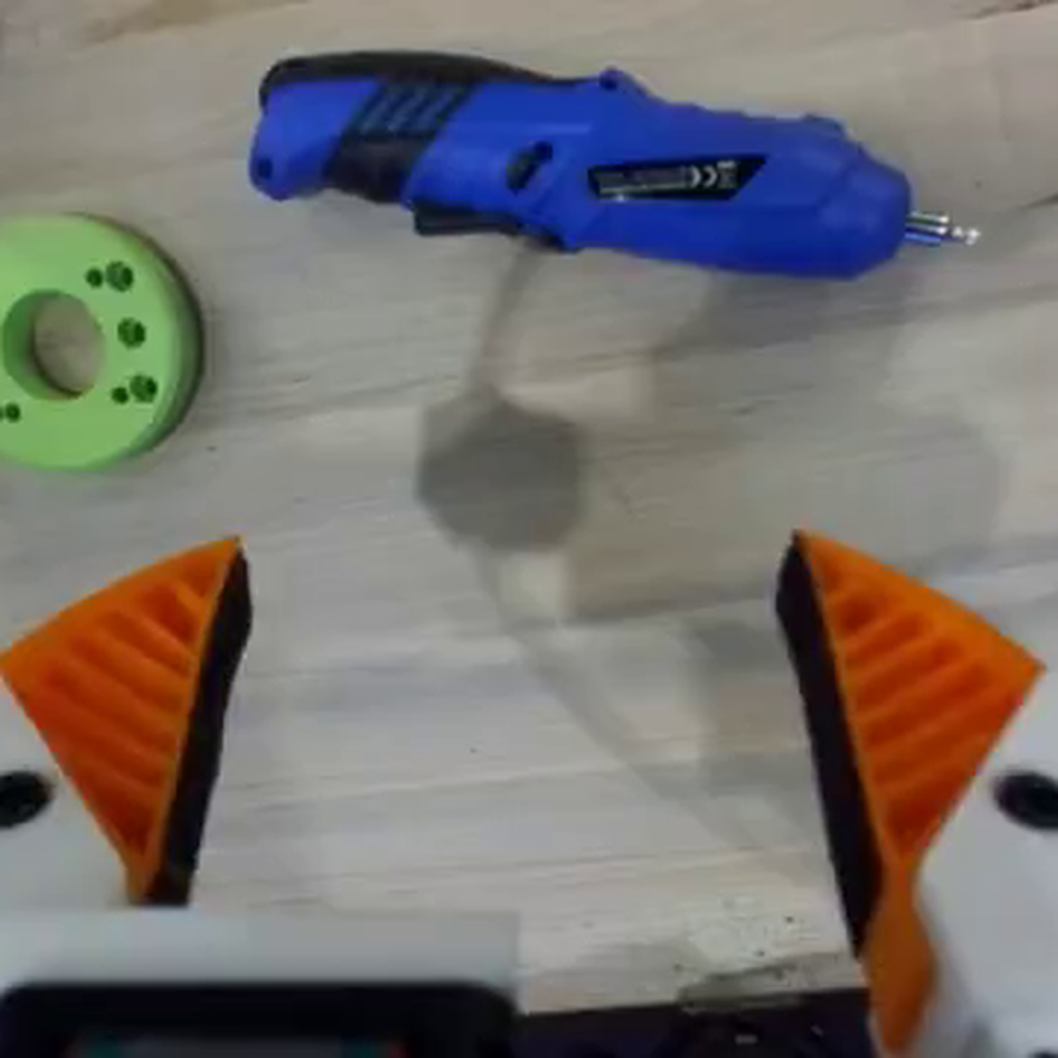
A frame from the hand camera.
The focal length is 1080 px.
**Question:** How wide is the screwdriver where the fingers would close on it?
**Answer:** 52 mm

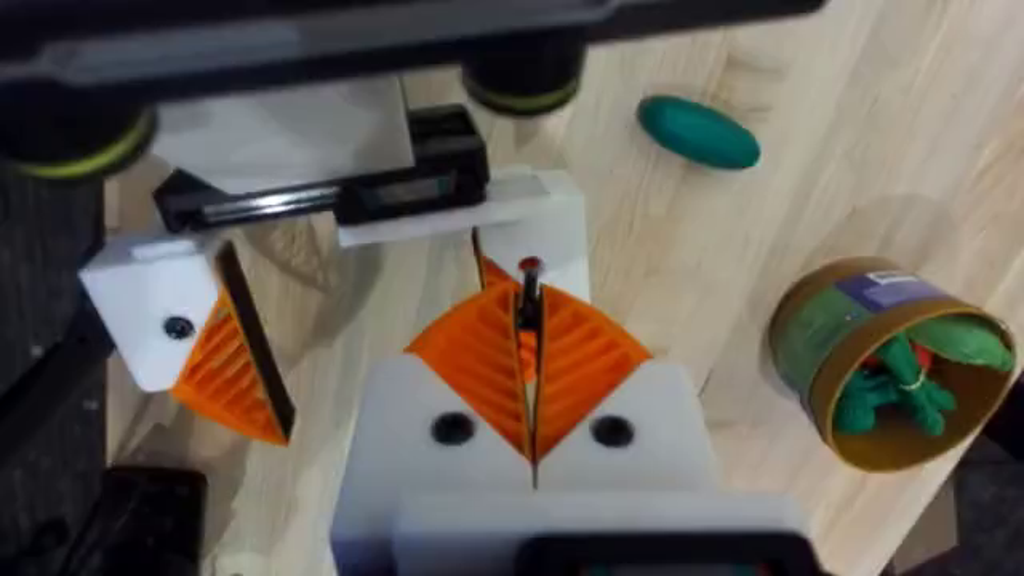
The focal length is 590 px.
**Question:** How wide is the dark green vegetable where the fingers would close on it?
**Answer:** 34 mm

